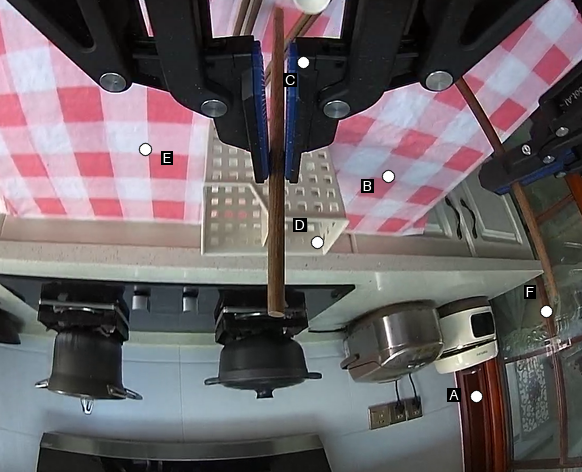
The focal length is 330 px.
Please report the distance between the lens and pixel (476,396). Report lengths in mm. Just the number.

1169

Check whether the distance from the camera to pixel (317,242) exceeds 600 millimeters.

nope

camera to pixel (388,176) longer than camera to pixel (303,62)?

yep

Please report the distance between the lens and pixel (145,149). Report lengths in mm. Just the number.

395

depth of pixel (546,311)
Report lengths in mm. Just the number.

972

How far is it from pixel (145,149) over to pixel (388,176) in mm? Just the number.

376

